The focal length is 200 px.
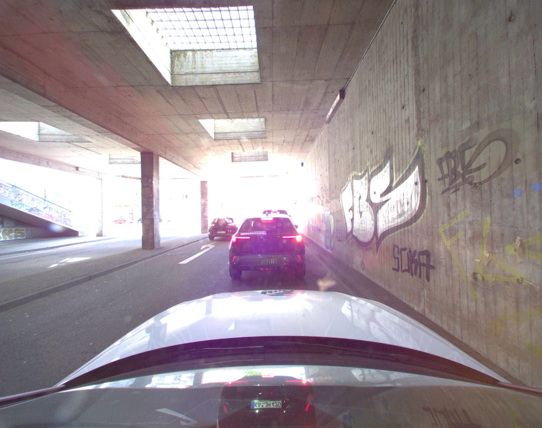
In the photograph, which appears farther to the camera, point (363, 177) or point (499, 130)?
point (363, 177)

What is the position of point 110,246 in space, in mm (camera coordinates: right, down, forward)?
(-8687, 1735, 10692)

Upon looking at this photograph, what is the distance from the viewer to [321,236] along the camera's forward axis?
869cm

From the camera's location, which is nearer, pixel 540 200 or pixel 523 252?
pixel 540 200

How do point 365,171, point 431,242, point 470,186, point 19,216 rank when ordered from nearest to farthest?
1. point 470,186
2. point 431,242
3. point 365,171
4. point 19,216

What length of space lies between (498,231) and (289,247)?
3270mm

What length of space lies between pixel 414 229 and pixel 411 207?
0.32 m

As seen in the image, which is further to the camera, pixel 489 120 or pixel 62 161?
pixel 62 161

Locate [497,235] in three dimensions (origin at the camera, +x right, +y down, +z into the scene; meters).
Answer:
(2.06, 0.21, 1.88)

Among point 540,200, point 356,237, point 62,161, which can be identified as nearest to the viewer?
point 540,200

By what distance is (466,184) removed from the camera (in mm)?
2166

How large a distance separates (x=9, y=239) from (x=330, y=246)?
19707 mm

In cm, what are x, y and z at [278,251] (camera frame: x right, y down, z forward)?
(8, 84, 446)

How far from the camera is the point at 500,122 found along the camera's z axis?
1.83 m

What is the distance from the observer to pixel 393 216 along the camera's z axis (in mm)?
3468

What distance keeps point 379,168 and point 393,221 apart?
3.43 feet

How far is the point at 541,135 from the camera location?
1.55 metres

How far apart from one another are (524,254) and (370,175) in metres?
2.83

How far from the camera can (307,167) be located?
12.1 metres

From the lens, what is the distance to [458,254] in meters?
2.26

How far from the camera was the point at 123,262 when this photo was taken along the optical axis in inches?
243

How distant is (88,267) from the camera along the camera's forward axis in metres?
5.53

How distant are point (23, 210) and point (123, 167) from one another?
5.90 m
